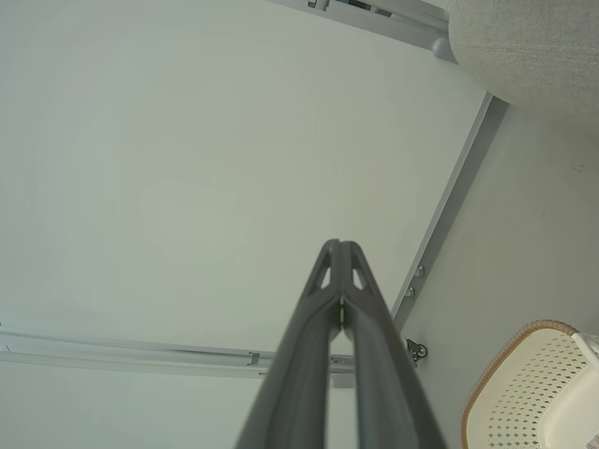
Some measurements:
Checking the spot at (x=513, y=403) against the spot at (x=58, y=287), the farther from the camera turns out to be the spot at (x=58, y=287).
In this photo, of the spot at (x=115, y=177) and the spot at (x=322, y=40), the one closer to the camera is the spot at (x=322, y=40).
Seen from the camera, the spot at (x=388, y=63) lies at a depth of 0.59 m.
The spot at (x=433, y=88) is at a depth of 0.61 m.
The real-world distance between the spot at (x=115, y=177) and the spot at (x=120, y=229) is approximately 0.14 m.
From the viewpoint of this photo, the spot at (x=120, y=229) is 0.80 m away.
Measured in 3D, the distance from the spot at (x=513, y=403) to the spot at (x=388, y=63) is 0.63 m.
